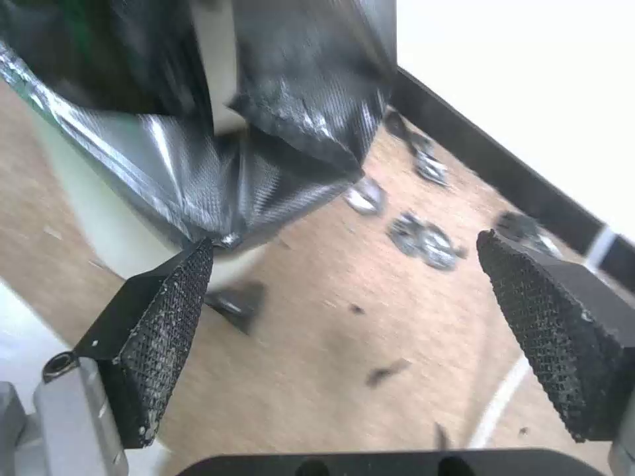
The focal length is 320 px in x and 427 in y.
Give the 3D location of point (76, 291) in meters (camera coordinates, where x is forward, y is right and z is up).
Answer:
(0.294, -0.225, -0.037)

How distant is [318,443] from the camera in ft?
1.035

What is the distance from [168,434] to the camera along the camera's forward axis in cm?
28.2

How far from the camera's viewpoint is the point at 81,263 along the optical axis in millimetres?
305

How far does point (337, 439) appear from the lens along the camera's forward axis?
0.320m

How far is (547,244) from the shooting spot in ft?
1.804

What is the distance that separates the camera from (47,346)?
0.269m

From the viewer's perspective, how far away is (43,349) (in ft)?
0.876

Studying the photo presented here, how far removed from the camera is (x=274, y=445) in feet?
0.991

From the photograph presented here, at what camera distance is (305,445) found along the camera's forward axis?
0.311 meters
